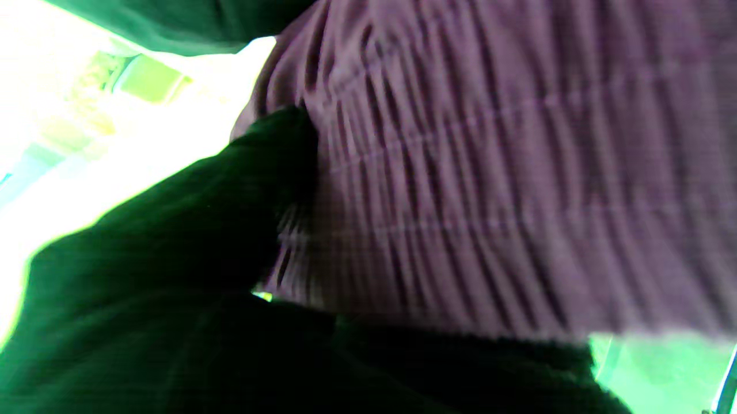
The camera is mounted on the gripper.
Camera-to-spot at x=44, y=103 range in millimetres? 259 millimetres
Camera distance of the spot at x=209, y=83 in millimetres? 609 millimetres
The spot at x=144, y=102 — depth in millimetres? 609 millimetres
